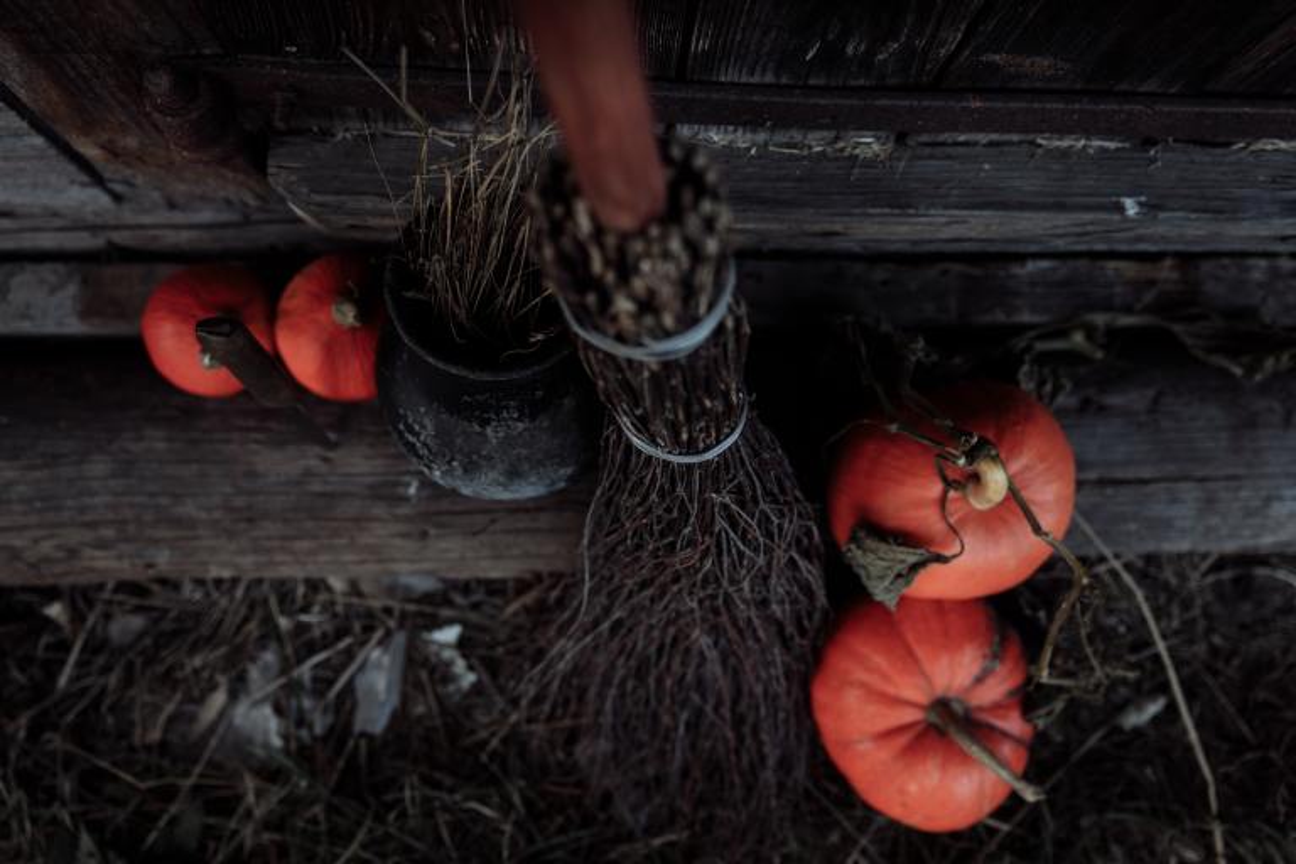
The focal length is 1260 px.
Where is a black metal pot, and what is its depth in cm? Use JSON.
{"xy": [481, 405], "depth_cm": 92.2}
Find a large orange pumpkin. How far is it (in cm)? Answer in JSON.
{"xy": [974, 512], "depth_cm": 101.2}
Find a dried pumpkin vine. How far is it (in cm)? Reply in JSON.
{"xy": [981, 495], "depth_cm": 93.9}
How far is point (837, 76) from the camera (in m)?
0.93
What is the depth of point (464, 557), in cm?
117.9
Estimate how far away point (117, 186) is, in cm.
109.3
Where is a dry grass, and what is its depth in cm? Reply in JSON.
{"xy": [481, 223], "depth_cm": 88.9}
